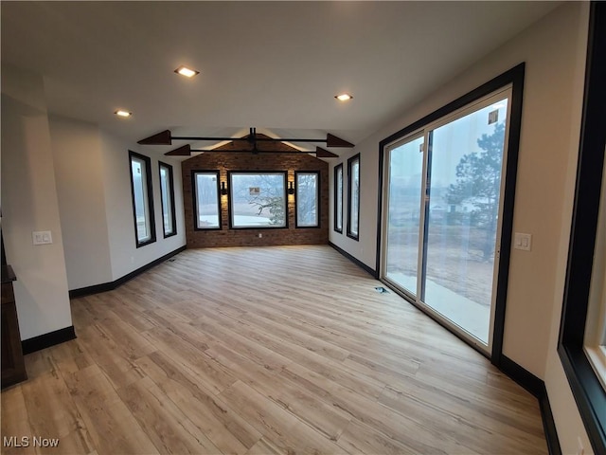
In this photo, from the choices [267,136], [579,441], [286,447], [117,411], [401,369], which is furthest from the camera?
[267,136]

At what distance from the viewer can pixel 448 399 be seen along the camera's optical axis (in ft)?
5.97

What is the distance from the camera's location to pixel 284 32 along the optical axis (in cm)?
185

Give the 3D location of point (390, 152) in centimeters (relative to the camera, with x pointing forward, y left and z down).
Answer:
(412, -144, -124)

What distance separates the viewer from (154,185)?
575 cm

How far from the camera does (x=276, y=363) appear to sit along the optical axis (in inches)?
88.8

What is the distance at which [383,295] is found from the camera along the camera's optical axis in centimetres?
383

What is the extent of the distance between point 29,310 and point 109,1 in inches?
110

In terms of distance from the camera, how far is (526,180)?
6.12ft

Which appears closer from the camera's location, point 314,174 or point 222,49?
point 222,49

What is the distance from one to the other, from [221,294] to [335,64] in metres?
3.42

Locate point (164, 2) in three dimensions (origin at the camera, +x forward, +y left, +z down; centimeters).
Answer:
(155, 86, -139)

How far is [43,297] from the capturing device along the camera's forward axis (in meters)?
2.51

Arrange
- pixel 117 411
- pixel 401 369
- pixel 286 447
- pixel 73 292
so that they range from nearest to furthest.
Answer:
pixel 286 447 → pixel 117 411 → pixel 401 369 → pixel 73 292

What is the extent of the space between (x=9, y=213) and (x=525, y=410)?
443cm

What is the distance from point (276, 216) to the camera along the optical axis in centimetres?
820

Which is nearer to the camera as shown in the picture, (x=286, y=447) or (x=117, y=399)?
(x=286, y=447)

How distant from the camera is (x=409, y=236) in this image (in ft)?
11.9

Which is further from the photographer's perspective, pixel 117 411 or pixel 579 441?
pixel 117 411

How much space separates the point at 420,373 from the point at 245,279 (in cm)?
335

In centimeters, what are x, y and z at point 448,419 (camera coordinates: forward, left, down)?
(166, -96, 126)

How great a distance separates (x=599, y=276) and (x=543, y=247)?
464mm

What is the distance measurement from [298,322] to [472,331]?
71.7 inches
